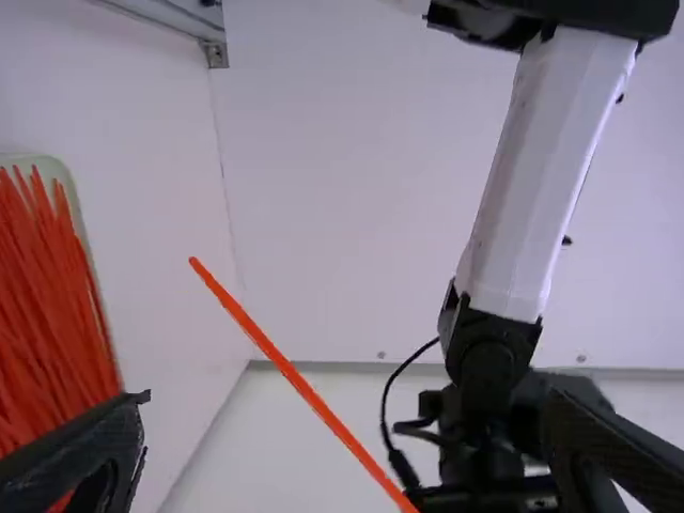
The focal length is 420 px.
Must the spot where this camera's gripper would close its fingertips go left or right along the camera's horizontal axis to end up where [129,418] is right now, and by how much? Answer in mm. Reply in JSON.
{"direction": "left", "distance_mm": 47}

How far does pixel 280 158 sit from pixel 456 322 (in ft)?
1.956

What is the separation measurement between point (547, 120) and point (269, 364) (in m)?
0.845

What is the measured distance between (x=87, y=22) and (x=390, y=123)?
474 millimetres

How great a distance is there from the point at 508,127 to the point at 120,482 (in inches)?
11.13

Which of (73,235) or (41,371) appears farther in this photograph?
(73,235)

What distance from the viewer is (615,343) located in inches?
33.42

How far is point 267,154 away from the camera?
80.1 cm

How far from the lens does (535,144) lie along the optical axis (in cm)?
25.7

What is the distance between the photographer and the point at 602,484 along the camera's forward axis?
0.264 feet

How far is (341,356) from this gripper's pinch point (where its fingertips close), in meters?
0.861

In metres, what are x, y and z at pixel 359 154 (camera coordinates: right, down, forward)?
(0.030, -0.199, 0.781)

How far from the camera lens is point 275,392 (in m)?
0.890

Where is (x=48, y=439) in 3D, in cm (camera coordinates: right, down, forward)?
(-5.0, 3.0, 7.1)

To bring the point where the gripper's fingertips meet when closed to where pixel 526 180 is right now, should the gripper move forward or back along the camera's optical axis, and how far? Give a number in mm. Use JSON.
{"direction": "forward", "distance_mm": 168}

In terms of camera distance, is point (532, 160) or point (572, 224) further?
point (572, 224)

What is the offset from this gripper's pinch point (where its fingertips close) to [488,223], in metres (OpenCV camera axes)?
(0.098, -0.060, 0.190)

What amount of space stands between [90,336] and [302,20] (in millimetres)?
601

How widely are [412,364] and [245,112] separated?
0.622m

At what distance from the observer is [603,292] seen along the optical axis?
2.680ft

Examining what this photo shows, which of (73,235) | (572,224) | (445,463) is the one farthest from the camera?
(572,224)

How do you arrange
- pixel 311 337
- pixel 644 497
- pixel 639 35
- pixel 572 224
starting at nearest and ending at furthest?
pixel 644 497 < pixel 639 35 < pixel 572 224 < pixel 311 337

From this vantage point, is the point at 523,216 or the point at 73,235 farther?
the point at 73,235

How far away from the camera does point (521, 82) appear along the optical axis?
0.896 feet

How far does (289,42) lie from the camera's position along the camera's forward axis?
28.84 inches

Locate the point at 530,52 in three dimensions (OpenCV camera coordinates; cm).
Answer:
(12.0, -13.4, 26.6)

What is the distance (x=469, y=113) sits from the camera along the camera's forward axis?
736mm
